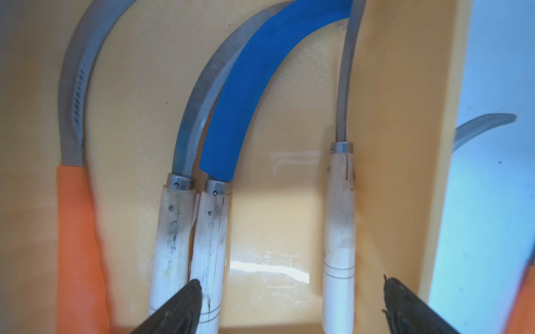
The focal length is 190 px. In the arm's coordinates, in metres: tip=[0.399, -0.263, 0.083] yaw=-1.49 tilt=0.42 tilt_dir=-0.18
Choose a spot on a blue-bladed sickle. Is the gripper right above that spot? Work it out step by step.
Blue-bladed sickle: at (245, 101)
Spot straight below the gripper: (269, 236)
Offset right in the image ≈ -0.016 m
Offset up in the image ≈ 0.095 m
Image right, in the arm's axes = (cos(yaw), sin(yaw)) = (cos(-1.49), sin(-1.49)) = (0.081, -0.997)
Image up, in the arm's axes = (-sin(yaw), cos(yaw)) = (0.997, 0.081)
Move = offset right × image right + offset up × image up = -0.016 × (0.081, -0.997) + 0.095 × (0.997, 0.081) = (0.093, 0.024) m
Goal = tip + move = (0.399, -0.263) + (0.093, 0.024) = (0.492, -0.239) m
Length of the move = √(0.093² + 0.024²) = 0.096 m
Lined up (within 0.02 m)? 0.096 ≥ 0.02, so no
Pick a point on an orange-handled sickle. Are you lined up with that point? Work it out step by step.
Orange-handled sickle: at (78, 245)
Spot straight below the gripper: (269, 236)
Offset right in the image ≈ -0.131 m
Offset up in the image ≈ 0.004 m
Image right, in the arm's axes = (cos(yaw), sin(yaw)) = (cos(-1.49), sin(-1.49)) = (0.081, -0.997)
Image up, in the arm's axes = (-sin(yaw), cos(yaw)) = (0.997, 0.081)
Move = offset right × image right + offset up × image up = -0.131 × (0.081, -0.997) + 0.004 × (0.997, 0.081) = (-0.007, 0.131) m
Goal = tip + move = (0.399, -0.263) + (-0.007, 0.131) = (0.392, -0.132) m
Length of the move = √((-0.007)² + 0.131²) = 0.131 m
Lined up (within 0.02 m)? 0.131 ≥ 0.02, so no
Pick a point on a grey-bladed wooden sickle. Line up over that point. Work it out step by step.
Grey-bladed wooden sickle: at (173, 240)
Spot straight below the gripper: (269, 236)
Offset right in the image ≈ -0.067 m
Offset up in the image ≈ 0.006 m, ignoring height (the point only appears below the landing spot because of the viewpoint)
Image right, in the arm's axes = (cos(yaw), sin(yaw)) = (cos(-1.49), sin(-1.49)) = (0.081, -0.997)
Image up, in the arm's axes = (-sin(yaw), cos(yaw)) = (0.997, 0.081)
Move = offset right × image right + offset up × image up = -0.067 × (0.081, -0.997) + 0.006 × (0.997, 0.081) = (0.001, 0.067) m
Goal = tip + move = (0.399, -0.263) + (0.001, 0.067) = (0.400, -0.196) m
Length of the move = √(0.001² + 0.067²) = 0.067 m
Lined up before moving (within 0.02 m)? 0.067 ≥ 0.02, so no
